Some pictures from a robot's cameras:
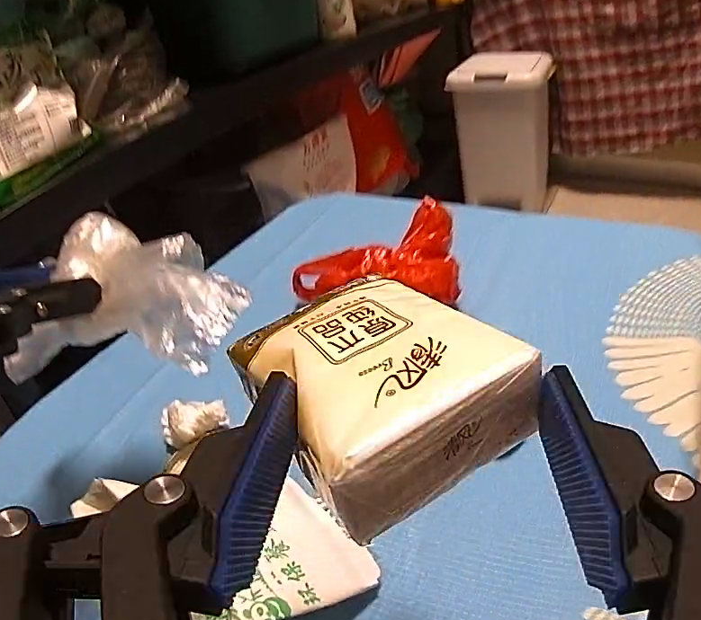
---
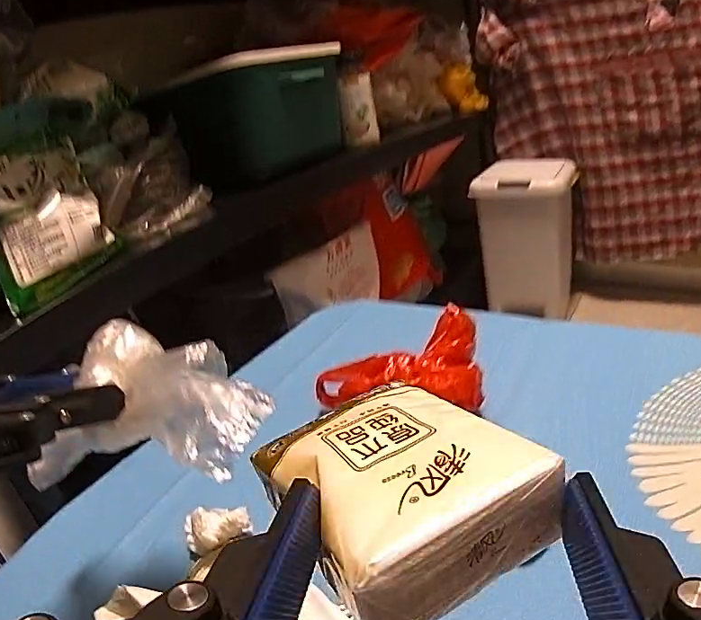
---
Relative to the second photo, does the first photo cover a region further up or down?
down
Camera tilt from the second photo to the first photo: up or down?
down
